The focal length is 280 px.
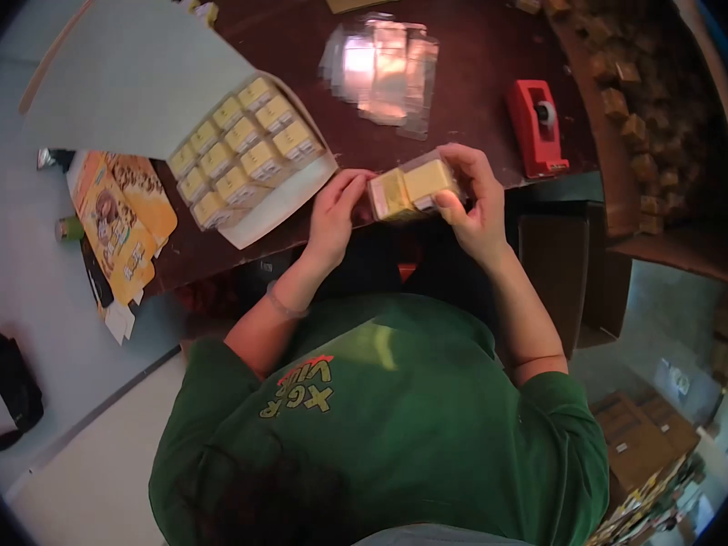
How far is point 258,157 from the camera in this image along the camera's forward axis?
13.14 inches

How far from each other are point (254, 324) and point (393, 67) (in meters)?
0.438

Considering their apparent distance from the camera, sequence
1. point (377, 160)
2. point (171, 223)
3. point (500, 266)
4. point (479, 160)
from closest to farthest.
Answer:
point (479, 160) < point (500, 266) < point (377, 160) < point (171, 223)

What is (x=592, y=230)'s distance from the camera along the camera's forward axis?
0.549 m

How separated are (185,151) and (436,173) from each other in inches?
14.39

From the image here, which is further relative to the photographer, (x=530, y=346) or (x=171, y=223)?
(x=171, y=223)

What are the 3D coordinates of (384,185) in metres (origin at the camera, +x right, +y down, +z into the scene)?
(0.021, -0.090, 0.278)

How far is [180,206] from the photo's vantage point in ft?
1.455

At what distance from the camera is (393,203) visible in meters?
0.272

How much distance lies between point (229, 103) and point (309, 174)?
7.15 inches

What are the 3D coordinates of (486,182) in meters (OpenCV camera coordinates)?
(0.120, -0.087, 0.244)

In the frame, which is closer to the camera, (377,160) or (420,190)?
(420,190)

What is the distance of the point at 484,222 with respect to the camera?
25.5 cm

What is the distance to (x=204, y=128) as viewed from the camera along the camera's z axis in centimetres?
32.9

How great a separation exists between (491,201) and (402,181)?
0.091 meters

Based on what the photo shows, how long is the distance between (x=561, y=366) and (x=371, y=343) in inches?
10.84

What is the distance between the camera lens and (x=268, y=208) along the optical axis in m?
0.441

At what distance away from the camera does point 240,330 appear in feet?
1.157

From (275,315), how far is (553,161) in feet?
1.462

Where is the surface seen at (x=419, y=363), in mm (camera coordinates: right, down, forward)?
(54, 89, 261)

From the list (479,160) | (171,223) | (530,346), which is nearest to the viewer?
(479,160)

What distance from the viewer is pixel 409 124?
1.238ft
